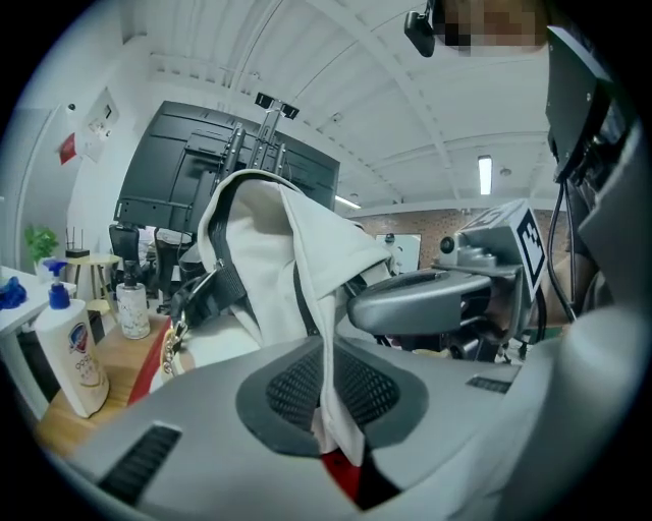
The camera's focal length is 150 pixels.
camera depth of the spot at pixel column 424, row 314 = 9.0 cm.
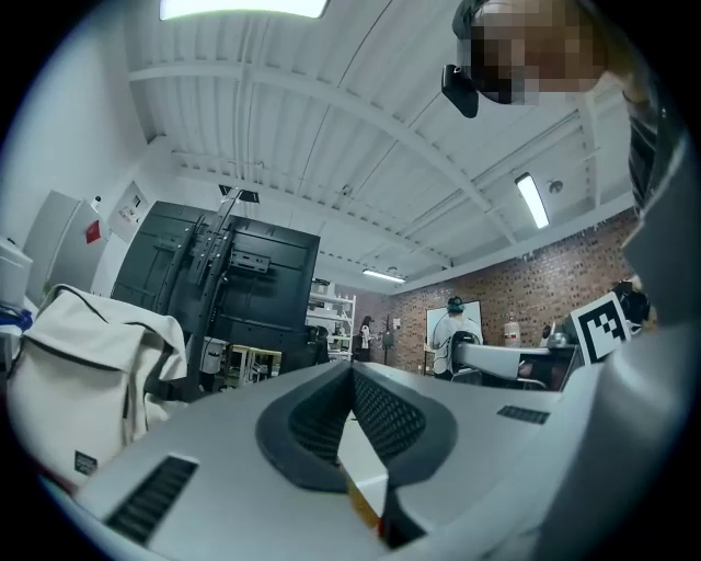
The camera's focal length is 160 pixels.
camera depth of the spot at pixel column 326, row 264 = 436.6 cm.
